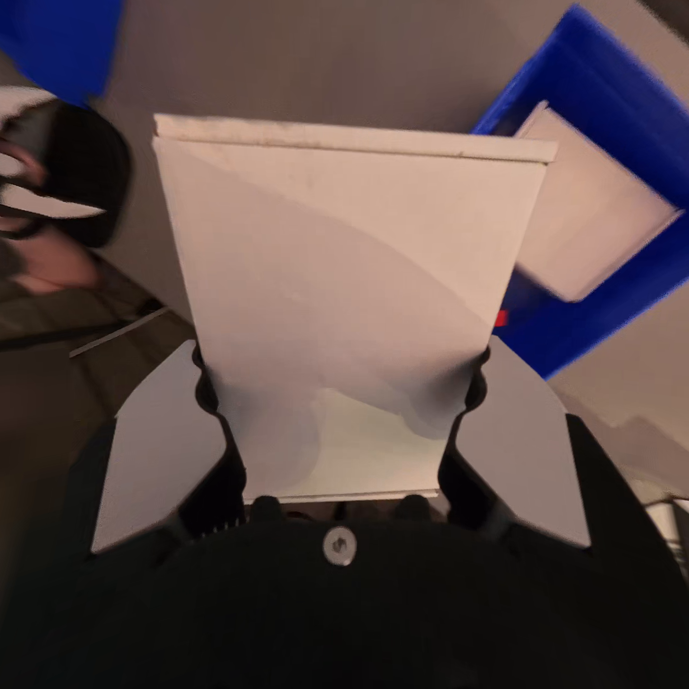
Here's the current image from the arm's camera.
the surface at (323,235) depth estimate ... 8.2 cm
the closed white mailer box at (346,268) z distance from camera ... 8.8 cm
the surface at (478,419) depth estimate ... 8.0 cm
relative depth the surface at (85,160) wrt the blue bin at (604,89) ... 17.7 cm
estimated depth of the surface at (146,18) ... 34.0 cm
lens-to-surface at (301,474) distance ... 13.7 cm
